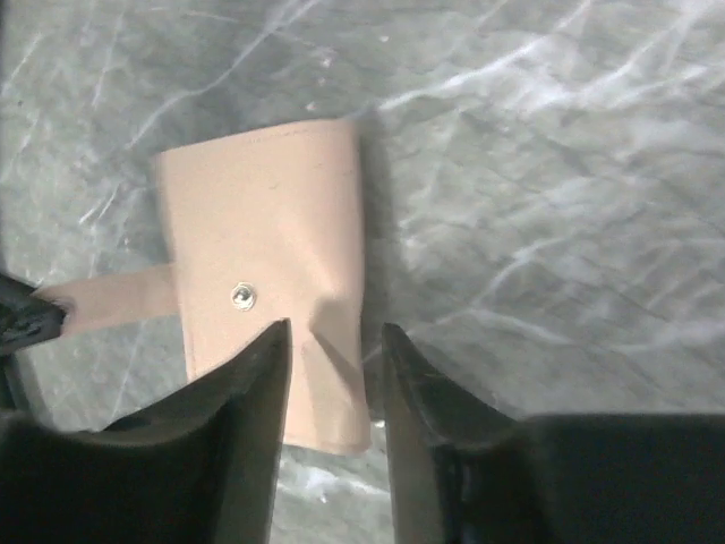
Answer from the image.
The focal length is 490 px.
How far is the point at (x=44, y=87) from me, looking through this camera, in cm? 25.6
How far from the camera would you say the point at (x=16, y=384) is, in cm? 29.7
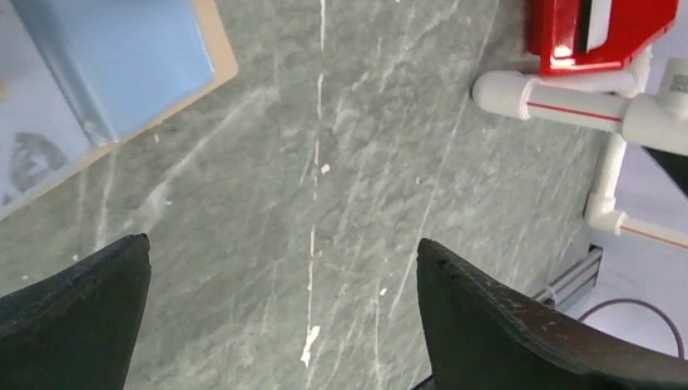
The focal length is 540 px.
How far is the point at (x=87, y=289) from me, looking through this camera, in cm? 10.3
How far from the camera would you say the point at (x=347, y=389) is, in cm? 45.5
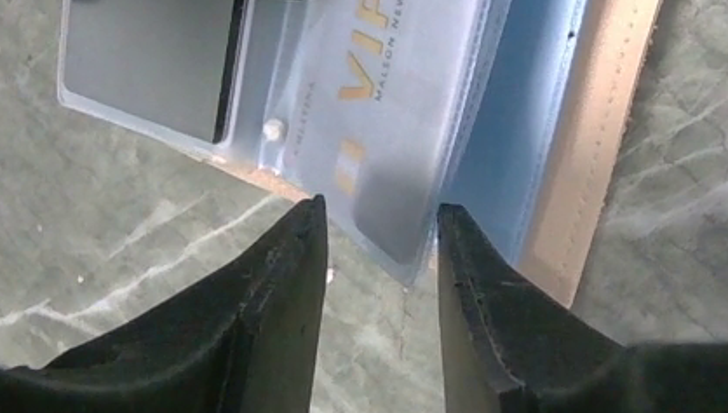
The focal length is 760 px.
How far is the point at (x=42, y=354) from me, looking through this camera, in cm? 26.7
How far from the camera would you say the point at (x=439, y=23) is, in cm? 14.1
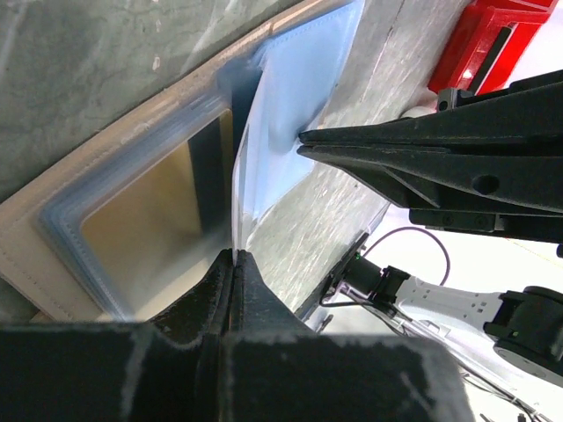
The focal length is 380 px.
How far is the point at (x=425, y=52) from me, looking through this camera, in cm? 37.2
How far from the camera would you say the point at (x=208, y=276) is, in cm? 11.1
